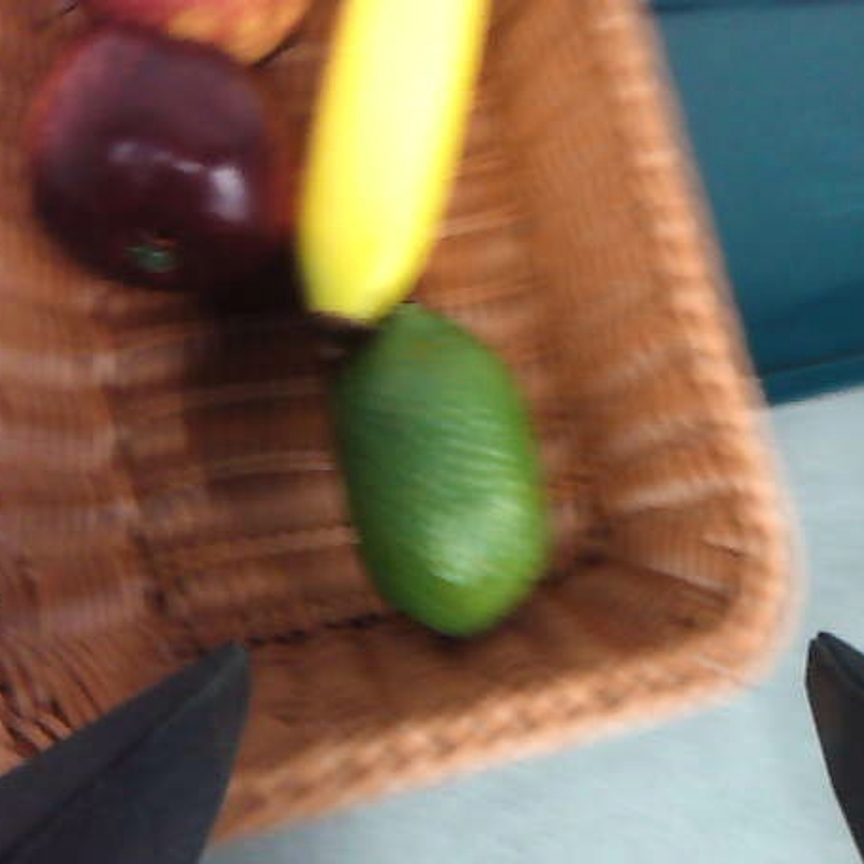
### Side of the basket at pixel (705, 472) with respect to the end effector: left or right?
right

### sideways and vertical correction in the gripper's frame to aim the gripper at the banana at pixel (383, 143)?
4.1 cm to the left, then 6.9 cm up

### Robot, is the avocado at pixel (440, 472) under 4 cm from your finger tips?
nope

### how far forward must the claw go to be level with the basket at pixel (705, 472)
11.3 cm

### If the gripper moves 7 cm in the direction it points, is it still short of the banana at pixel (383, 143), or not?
yep

